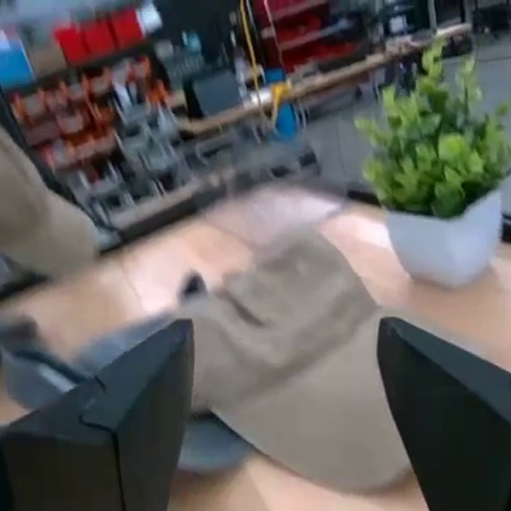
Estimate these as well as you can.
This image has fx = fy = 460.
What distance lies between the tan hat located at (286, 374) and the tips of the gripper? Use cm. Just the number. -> 17.9
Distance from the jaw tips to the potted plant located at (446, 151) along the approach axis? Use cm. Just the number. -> 21.7
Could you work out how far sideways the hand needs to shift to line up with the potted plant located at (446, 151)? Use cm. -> right 12.9
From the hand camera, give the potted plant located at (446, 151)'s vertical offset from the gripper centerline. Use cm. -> up 1.6
